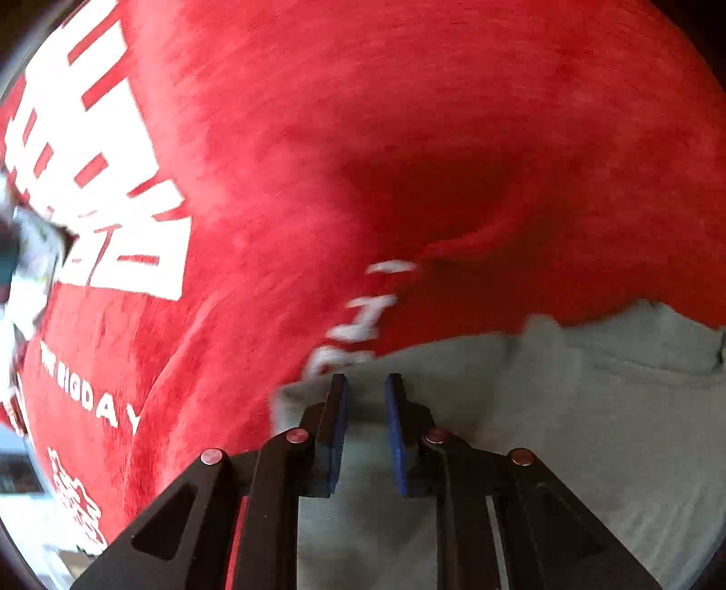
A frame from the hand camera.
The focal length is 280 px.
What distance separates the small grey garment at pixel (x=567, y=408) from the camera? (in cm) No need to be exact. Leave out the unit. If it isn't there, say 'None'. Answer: 9
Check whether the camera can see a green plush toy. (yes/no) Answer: No
